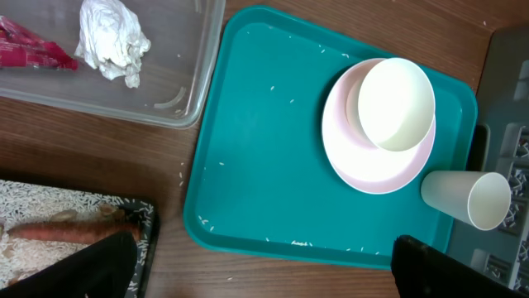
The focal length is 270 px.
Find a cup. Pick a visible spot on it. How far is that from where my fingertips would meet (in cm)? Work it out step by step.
Where the fingertips would meet: at (262, 244), depth ≈ 9.5 cm
Cup: at (469, 194), depth ≈ 33.5 cm
Ahead = object depth - fingertip depth = 33.5 - 9.5 = 24.0 cm
Right of the fingertips ≈ 25.8 cm
Down from the fingertips ≈ 2.3 cm
Distance = sqrt(ahead^2 + right^2 + down^2) = sqrt(24.0^2 + 25.8^2 + 2.3^2) = 35.3 cm
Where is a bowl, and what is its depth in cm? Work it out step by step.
Pixel: (395, 94)
Edge pixels: (396, 58), (396, 151)
Size in pixels = 151 - 58 = 93 px
Real size ≈ 12.5 cm
Depth = focal length * real size / size in pixels = 270 * 12.5 / 93 = 36.3 cm
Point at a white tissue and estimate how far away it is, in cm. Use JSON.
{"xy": [114, 44], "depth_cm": 25.6}
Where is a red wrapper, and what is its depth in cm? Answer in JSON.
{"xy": [26, 50], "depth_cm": 24.7}
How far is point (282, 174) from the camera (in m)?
0.356
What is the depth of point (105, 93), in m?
0.292
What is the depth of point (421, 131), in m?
0.366
